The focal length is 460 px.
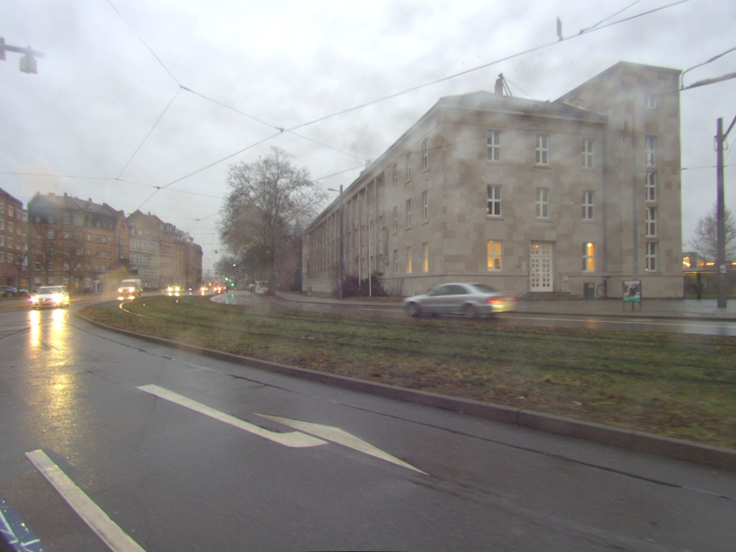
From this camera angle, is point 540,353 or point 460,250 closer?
point 540,353

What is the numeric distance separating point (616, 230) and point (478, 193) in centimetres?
996

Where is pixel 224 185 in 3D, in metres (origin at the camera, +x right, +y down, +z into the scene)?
(-15.79, -9.70, 50.22)

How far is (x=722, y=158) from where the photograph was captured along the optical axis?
2236 centimetres

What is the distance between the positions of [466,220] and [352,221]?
25573 mm

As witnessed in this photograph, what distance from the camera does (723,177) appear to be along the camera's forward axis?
73.3 ft

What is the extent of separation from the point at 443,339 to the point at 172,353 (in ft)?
20.7

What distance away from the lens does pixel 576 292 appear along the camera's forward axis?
31.3m

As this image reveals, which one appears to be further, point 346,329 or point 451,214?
point 451,214

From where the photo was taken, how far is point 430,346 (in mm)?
9812

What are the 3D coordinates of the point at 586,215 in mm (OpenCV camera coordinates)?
(15039, -4043, 31964)

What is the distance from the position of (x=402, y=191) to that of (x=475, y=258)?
32.2 feet

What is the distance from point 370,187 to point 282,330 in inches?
1378

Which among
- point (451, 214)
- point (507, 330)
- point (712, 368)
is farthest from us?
point (451, 214)

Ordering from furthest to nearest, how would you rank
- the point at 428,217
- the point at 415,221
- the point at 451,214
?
the point at 415,221 → the point at 428,217 → the point at 451,214

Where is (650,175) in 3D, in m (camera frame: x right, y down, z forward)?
(19.31, -6.65, 31.88)

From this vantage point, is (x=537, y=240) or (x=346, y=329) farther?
(x=537, y=240)

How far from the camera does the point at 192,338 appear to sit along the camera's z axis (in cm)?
1171

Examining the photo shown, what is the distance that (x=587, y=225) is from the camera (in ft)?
104

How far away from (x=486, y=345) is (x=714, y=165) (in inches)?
782

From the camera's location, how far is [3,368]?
8.24 m

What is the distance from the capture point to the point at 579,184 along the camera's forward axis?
104 ft

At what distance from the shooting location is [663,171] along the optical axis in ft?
104
